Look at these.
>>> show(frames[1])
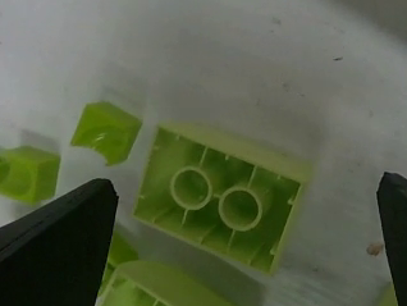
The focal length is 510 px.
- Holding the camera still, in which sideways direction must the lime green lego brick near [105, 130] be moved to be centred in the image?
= right
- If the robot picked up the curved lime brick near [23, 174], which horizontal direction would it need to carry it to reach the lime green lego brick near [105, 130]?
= right
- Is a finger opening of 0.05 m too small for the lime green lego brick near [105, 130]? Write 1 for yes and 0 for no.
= 0
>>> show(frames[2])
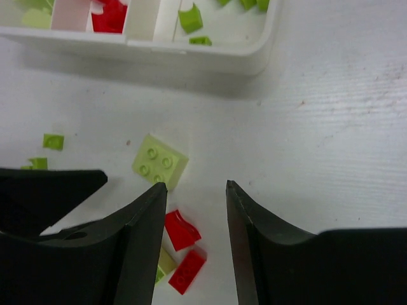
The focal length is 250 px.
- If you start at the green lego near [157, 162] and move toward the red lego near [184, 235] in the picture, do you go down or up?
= down
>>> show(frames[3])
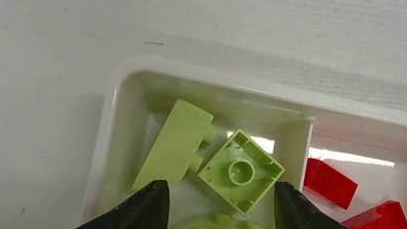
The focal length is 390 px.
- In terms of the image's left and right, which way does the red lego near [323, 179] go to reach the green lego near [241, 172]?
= left
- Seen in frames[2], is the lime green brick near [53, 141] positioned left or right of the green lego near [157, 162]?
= left
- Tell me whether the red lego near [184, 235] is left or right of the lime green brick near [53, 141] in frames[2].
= right
